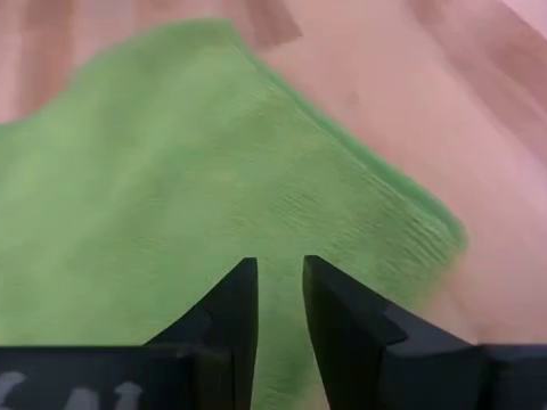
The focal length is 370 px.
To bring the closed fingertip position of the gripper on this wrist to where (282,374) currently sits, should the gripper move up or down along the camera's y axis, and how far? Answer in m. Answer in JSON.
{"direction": "down", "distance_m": 0.032}

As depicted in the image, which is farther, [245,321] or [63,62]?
[63,62]

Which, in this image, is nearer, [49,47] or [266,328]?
[266,328]

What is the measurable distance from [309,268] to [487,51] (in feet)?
0.446

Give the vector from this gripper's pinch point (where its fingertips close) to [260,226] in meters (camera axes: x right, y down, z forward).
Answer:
(-0.006, -0.012, 0.030)

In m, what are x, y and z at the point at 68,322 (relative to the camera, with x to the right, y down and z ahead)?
(-0.078, 0.045, 0.133)

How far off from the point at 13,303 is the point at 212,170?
0.098 m

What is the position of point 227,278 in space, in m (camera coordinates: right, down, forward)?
(-0.011, 0.018, 0.087)

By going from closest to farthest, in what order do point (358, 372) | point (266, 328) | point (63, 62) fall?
point (358, 372) < point (266, 328) < point (63, 62)

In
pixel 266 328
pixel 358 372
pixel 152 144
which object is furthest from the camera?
pixel 152 144

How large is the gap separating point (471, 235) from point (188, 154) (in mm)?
113

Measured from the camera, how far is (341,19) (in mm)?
192

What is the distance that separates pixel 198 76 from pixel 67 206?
3.54 inches

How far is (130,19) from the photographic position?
22.5cm

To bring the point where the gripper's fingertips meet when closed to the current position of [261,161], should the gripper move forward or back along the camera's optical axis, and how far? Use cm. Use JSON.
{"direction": "forward", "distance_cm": 4.3}

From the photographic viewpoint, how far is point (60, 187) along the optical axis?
0.164 meters

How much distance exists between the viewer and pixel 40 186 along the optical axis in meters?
0.167

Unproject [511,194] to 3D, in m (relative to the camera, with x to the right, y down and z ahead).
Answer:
(0.081, -0.004, 0.133)

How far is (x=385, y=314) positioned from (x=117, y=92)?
17.7cm

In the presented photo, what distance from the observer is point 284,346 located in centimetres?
11.8

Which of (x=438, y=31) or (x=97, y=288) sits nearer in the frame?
(x=97, y=288)

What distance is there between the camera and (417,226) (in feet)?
0.426

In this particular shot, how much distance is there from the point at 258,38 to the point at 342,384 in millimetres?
176

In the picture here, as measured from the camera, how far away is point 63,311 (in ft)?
0.445

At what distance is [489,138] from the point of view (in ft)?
0.475

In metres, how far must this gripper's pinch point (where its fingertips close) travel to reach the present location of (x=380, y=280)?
0.037

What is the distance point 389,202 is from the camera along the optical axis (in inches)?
5.33
